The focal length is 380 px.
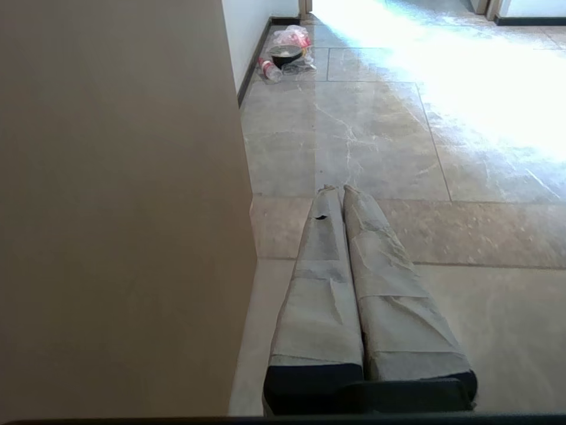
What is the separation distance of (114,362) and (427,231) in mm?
916

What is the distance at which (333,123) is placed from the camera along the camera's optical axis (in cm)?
152.2

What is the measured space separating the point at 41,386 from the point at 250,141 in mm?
1256

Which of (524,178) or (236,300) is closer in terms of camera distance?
(236,300)

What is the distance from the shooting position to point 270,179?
1286 millimetres

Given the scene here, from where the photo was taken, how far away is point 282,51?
1.890 metres

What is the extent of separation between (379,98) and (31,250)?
1605mm

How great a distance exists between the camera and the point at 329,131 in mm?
1480

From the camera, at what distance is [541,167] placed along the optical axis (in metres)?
1.245

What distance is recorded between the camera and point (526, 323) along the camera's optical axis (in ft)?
2.761

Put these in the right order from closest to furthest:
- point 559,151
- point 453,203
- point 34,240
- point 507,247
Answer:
point 34,240, point 507,247, point 453,203, point 559,151

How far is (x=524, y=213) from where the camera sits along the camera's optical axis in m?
1.094

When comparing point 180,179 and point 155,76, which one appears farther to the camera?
point 180,179

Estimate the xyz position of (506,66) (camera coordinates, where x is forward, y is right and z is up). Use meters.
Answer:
(1.832, 1.110, 0.724)

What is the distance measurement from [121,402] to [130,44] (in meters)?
0.340

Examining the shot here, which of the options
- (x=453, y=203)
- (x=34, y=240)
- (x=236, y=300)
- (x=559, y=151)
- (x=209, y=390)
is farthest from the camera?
(x=559, y=151)

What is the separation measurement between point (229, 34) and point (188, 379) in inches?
52.01

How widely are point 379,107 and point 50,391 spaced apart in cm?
154.7

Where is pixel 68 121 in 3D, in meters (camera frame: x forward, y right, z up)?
(0.289, -0.156, 0.066)

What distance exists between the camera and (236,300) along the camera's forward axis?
0.818 m

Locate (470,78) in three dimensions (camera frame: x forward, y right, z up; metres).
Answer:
(1.746, 0.879, 0.626)

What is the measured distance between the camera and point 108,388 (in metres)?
0.347

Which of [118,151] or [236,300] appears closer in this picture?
[118,151]
